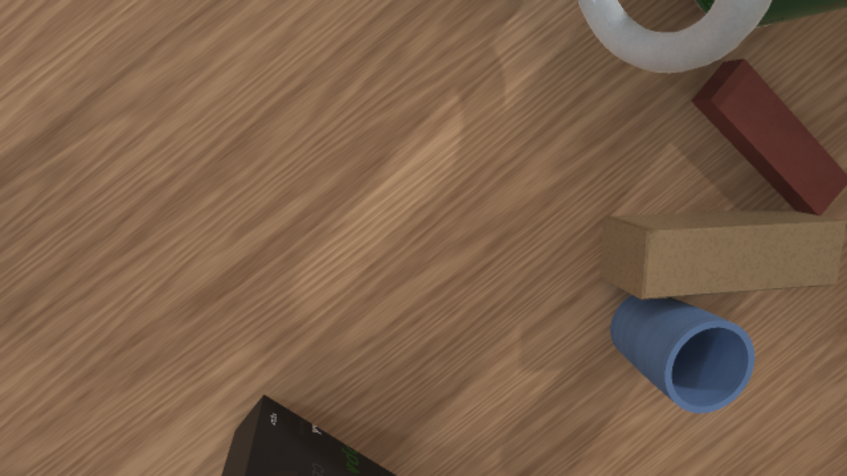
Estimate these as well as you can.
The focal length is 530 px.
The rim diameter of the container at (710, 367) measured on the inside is 2.8 centimetres.
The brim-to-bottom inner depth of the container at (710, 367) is 3.4 centimetres.
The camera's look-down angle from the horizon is 74 deg.
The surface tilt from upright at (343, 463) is 0 deg.
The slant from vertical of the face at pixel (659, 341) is 2 deg.
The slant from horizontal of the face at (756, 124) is 0 deg.
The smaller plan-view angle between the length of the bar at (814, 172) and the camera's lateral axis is 39 deg.
